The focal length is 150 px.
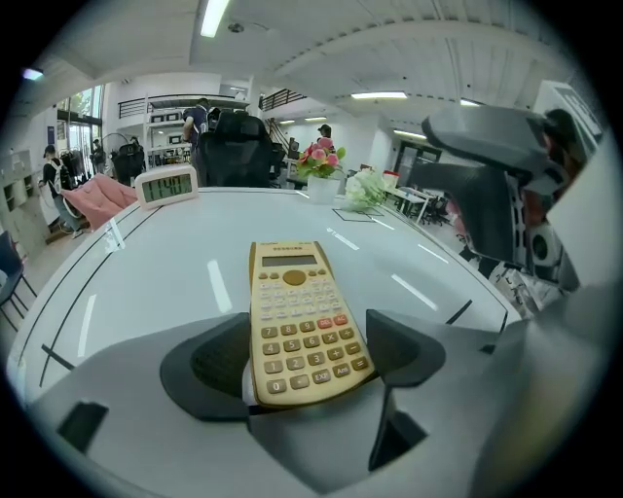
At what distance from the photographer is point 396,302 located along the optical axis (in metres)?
0.139

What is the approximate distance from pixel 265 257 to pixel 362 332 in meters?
0.116

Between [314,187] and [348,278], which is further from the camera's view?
[314,187]

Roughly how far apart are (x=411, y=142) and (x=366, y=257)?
249.90 inches

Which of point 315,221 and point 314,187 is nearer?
point 315,221

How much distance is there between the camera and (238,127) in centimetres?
72.2

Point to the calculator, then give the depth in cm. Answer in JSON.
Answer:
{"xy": [297, 326], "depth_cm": 9.5}

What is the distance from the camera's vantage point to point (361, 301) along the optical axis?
136 millimetres

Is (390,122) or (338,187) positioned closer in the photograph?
(338,187)

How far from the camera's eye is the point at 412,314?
0.127 meters

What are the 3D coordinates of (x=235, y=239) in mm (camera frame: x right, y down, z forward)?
(-102, -6, 188)

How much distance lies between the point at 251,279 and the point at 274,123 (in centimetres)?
678.7

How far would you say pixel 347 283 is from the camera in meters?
0.155

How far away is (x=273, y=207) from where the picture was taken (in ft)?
0.996

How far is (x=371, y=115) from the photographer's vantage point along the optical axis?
3481mm

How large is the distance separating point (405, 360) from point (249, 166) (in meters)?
1.092

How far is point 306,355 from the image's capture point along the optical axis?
3.13 inches

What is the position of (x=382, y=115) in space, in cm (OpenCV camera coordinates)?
(222.6, -397.8, 335.8)
